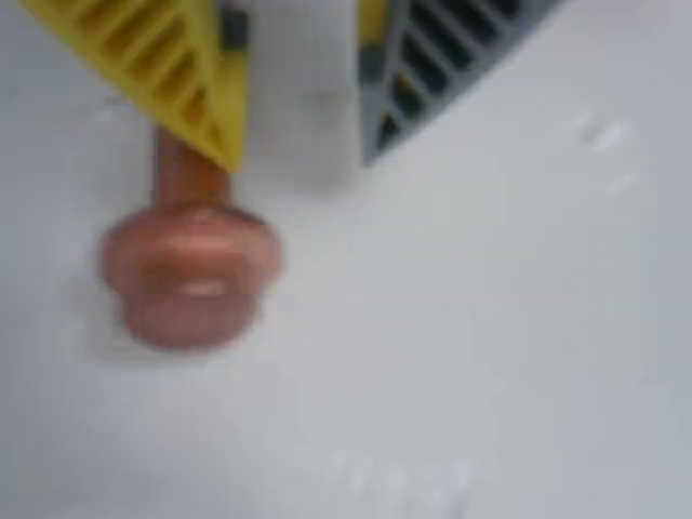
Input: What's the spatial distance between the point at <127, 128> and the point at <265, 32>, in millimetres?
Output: About 45 millimetres.
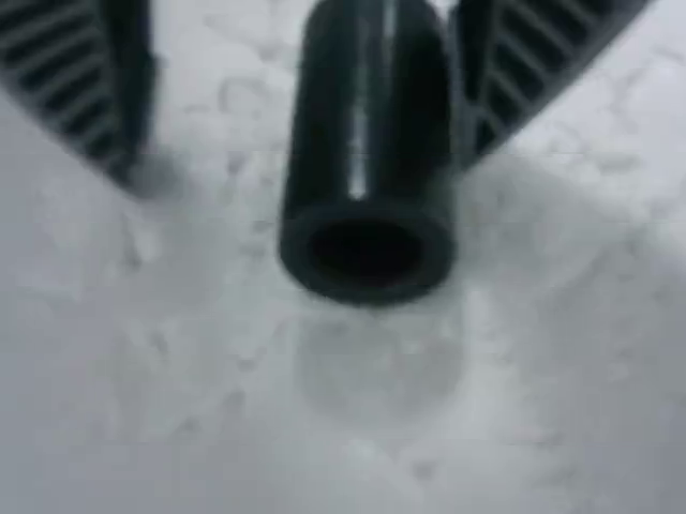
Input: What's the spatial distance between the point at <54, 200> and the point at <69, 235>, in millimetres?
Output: About 8 millimetres.
